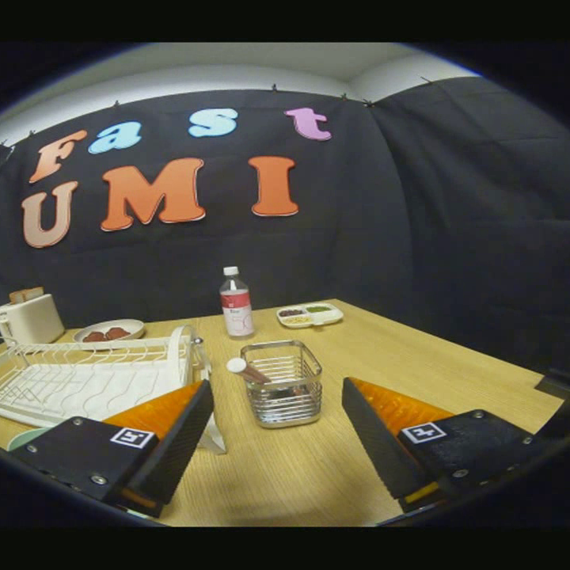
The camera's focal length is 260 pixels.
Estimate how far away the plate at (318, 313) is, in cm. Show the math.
Real size ≈ 16.1 cm
Edges: (278, 319), (340, 310)
Apparent size = sqrt((340 - 278)^2 + (319 - 310)^2) = 63 px
Distance = focal length * real size / apparent size = 260 * 16.1 / 63 = 66.4 cm
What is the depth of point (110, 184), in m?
0.674
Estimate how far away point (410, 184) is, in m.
0.816
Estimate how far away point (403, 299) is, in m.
0.934
